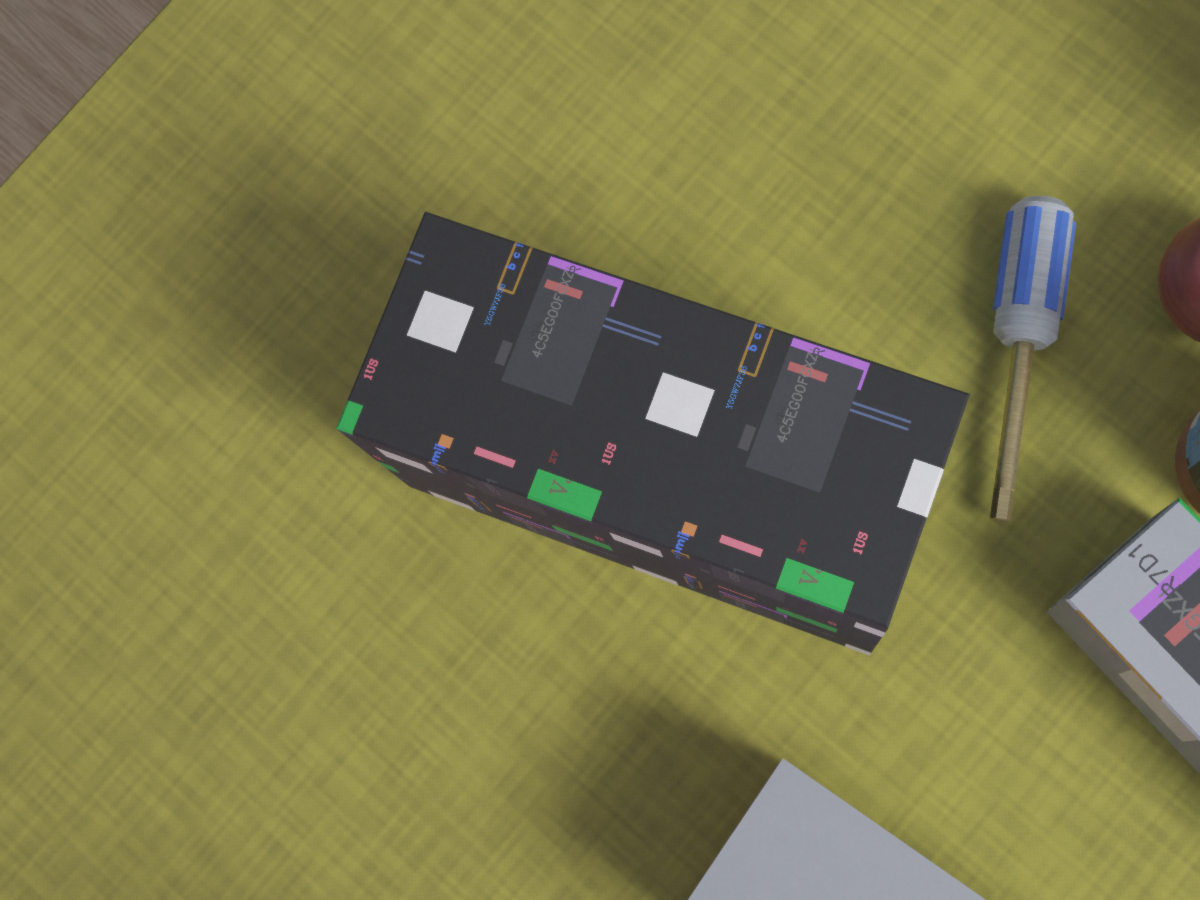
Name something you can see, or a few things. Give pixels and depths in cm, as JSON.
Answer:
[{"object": "screwdriver", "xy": [1027, 316], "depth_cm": 51.5}]

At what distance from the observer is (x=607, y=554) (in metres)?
0.518

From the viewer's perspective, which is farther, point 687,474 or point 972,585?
point 972,585

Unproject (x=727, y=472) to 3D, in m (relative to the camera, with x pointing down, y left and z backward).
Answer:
(0.006, -0.034, -0.441)

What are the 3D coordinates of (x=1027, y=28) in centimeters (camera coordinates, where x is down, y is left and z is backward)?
(-14.2, -14.4, -55.6)

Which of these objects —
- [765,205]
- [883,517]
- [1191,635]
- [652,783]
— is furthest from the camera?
[765,205]

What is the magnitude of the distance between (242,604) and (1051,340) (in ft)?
0.905

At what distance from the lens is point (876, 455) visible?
17.22 inches

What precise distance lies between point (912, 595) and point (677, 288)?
0.127 meters

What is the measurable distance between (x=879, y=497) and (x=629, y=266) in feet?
0.506

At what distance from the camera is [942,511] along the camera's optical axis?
527 mm

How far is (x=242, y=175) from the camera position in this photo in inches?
22.68

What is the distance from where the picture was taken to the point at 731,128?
560mm

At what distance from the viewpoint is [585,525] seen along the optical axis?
459 millimetres

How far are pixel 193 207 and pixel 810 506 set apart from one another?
0.858 feet

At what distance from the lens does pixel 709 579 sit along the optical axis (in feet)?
1.561

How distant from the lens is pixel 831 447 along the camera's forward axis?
439 mm

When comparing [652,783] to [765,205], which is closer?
[652,783]
